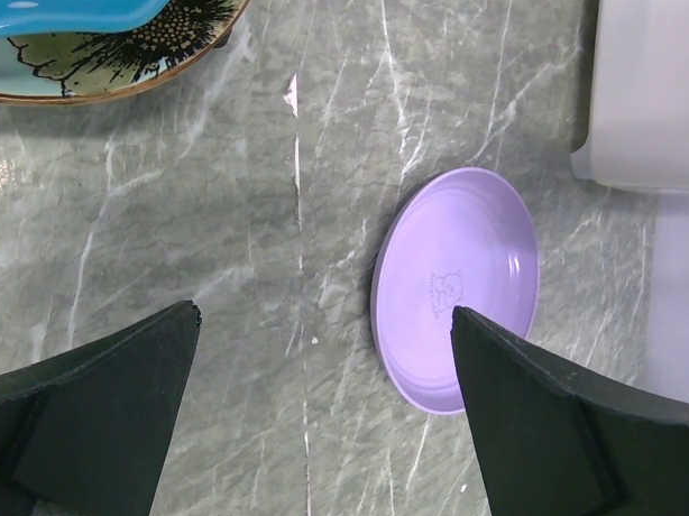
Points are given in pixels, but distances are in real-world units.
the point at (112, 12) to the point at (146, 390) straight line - 4.5 inches
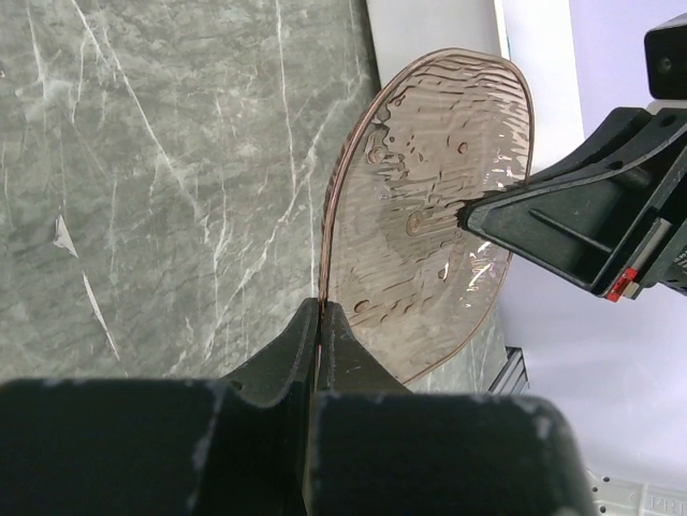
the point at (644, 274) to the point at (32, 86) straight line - 14.2 inches
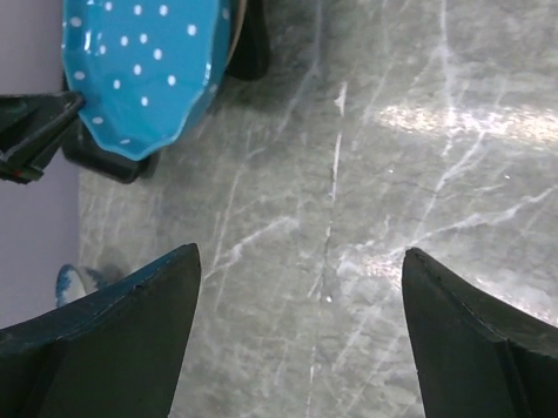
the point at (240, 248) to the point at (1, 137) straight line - 8.9 inches
